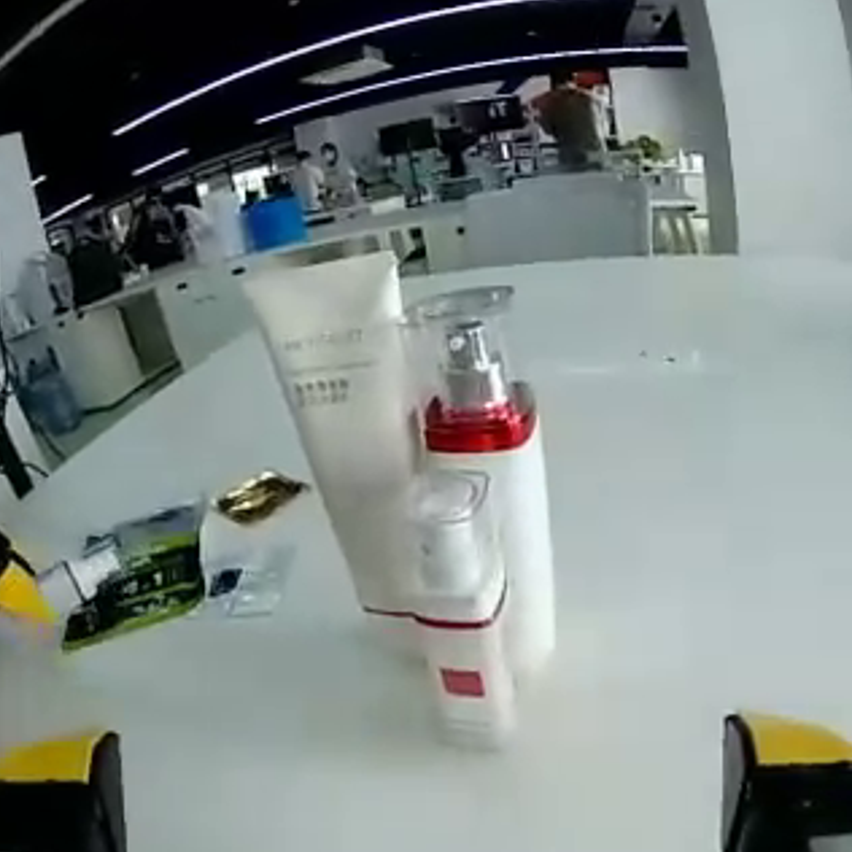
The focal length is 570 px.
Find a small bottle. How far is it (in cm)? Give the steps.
Pixel: (459, 556)
Edge pixels: (413, 612), (502, 605)
Size in the image = √((502 - 413)² + (612 - 605)²) = 89 px
True size ≈ 2.9 cm
Distance = focal length × true size / size in the image = 570 × 2.9 / 89 = 18.6 cm
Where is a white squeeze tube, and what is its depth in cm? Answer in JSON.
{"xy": [332, 314], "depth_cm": 19.3}
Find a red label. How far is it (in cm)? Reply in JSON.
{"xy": [459, 683], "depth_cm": 19.3}
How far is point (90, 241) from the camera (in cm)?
298.5
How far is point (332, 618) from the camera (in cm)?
30.7
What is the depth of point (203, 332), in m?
2.88
